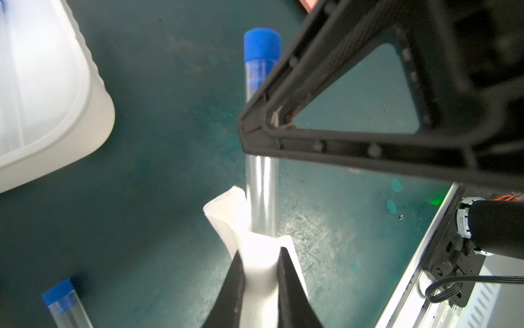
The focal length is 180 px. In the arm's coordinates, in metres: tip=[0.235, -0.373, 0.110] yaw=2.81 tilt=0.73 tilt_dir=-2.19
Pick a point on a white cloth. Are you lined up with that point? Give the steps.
White cloth: at (264, 299)
Going straight down, the gripper lands at: (259, 262)
Gap right in the picture ≈ 0.000 m
Gap up in the picture ≈ -0.012 m
Picture right, in the arm's axes = (cos(yaw), sin(yaw)) = (cos(2.81), sin(2.81)) = (-0.946, 0.326)
Picture up, in the arm's axes = (-sin(yaw), cos(yaw)) = (-0.326, -0.946)
Move = gap right × picture right + gap up × picture up = 0.000 × (-0.946, 0.326) + (-0.012) × (-0.326, -0.946) = (0.004, 0.011) m
Target = tip + move = (0.235, -0.373) + (0.004, 0.011) = (0.239, -0.362) m
Length of the move = √(0.004² + 0.011²) = 0.012 m
Lined up (within 0.02 m)? 0.012 < 0.02, so yes
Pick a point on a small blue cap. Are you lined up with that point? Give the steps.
Small blue cap: at (261, 39)
Going straight down, the gripper lands at: (259, 262)
Gap right in the picture ≈ -0.009 m
Gap up in the picture ≈ 0.087 m
Picture right, in the arm's axes = (cos(yaw), sin(yaw)) = (cos(2.81), sin(2.81)) = (-0.946, 0.326)
Picture up, in the arm's axes = (-sin(yaw), cos(yaw)) = (-0.326, -0.946)
Move = gap right × picture right + gap up × picture up = -0.009 × (-0.946, 0.326) + 0.087 × (-0.326, -0.946) = (-0.020, -0.085) m
Target = tip + move = (0.235, -0.373) + (-0.020, -0.085) = (0.215, -0.458) m
Length of the move = √((-0.020)² + (-0.085)²) = 0.087 m
Lined up (within 0.02 m)? 0.087 ≥ 0.02, so no
